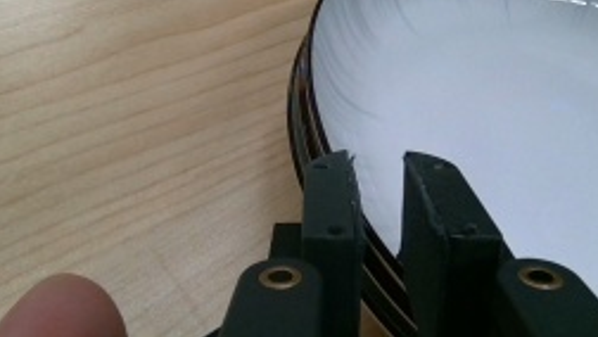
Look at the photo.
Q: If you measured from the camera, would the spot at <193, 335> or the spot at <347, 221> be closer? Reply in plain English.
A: Between the spot at <193, 335> and the spot at <347, 221>, the one closer to the camera is the spot at <347, 221>.
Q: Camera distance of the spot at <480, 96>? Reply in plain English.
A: The spot at <480, 96> has a depth from the camera of 0.18 m.
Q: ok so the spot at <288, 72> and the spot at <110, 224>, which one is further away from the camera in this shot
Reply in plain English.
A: Seen from the camera, of the spot at <288, 72> and the spot at <110, 224> the further one is the spot at <288, 72>.
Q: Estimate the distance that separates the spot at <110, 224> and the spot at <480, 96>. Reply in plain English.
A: The spot at <110, 224> and the spot at <480, 96> sit about 0.13 m from each other.
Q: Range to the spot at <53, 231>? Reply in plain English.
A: The z-distance from the camera to the spot at <53, 231> is 0.14 m.
